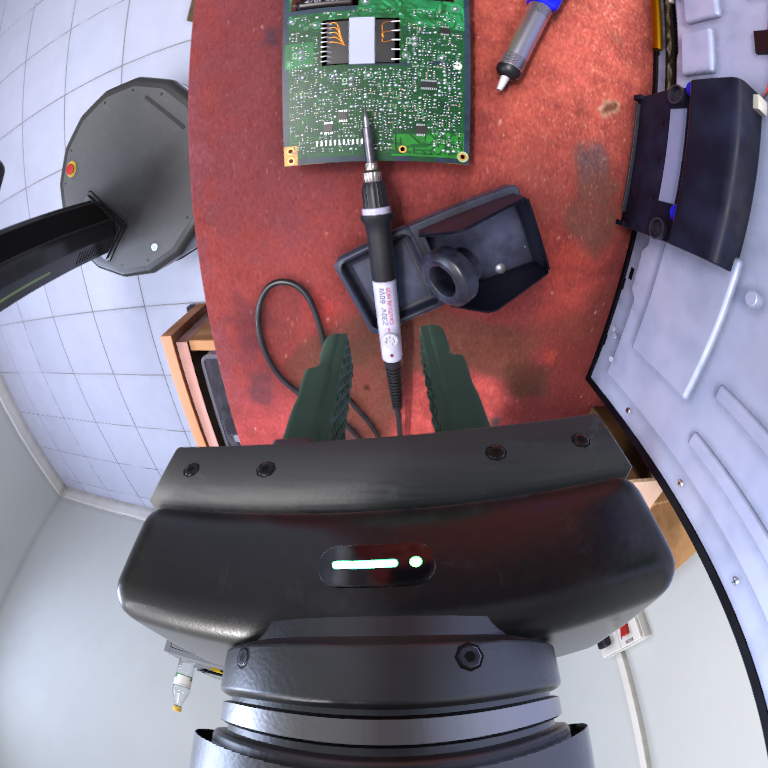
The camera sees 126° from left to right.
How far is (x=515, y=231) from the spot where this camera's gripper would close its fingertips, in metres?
0.165

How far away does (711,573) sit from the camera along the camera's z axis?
136 mm

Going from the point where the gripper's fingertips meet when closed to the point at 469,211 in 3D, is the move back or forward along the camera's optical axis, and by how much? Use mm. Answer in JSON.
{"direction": "forward", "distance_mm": 64}

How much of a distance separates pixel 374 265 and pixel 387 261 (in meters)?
0.010

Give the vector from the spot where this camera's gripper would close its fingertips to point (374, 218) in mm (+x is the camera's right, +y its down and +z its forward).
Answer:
(-7, -97, 58)

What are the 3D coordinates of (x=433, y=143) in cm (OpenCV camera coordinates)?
(3.5, -17.1, 20.5)

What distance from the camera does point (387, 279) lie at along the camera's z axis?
0.249 m

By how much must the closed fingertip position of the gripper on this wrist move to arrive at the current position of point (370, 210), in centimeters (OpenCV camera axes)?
(-1.0, -10.3, 5.7)

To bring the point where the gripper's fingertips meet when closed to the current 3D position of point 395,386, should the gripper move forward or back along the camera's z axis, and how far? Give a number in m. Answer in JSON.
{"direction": "forward", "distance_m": 0.144}

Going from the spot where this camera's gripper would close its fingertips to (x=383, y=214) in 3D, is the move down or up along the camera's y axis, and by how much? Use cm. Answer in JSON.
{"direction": "up", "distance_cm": 10.0}

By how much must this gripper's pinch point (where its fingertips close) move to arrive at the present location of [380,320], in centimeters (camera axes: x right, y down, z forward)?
(-0.3, -3.3, 10.8)

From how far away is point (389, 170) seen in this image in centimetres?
23.5

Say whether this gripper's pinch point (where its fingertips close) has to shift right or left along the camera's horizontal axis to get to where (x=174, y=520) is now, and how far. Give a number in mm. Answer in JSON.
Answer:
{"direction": "left", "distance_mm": 45}

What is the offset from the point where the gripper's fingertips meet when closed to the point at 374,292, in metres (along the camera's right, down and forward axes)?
(-0.008, -0.053, 0.098)

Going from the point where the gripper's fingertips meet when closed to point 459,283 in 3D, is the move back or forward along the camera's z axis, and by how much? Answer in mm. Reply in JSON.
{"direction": "forward", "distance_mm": 45}

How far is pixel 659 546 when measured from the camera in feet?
0.142

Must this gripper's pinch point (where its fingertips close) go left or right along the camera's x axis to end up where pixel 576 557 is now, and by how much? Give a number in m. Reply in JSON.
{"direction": "right", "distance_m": 0.031}

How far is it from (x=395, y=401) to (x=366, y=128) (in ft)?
0.748

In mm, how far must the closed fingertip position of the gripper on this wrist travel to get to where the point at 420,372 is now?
179
